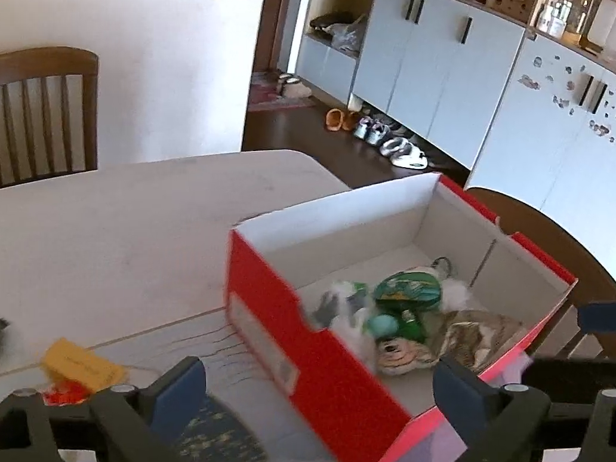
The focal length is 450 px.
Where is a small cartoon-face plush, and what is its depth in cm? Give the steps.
Pixel: (400, 354)
Endpoints: (399, 337), (409, 372)
Size in the image = √((409 - 399)² + (372 - 337)²) = 36 px
Physical size ≈ 3.4 cm
Depth = focal length · physical size / size in the image = 450 · 3.4 / 36 = 42.5 cm
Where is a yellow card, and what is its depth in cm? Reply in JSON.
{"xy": [83, 366], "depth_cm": 31.1}
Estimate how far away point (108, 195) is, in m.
0.527
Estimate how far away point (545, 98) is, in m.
1.710
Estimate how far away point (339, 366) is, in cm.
29.3
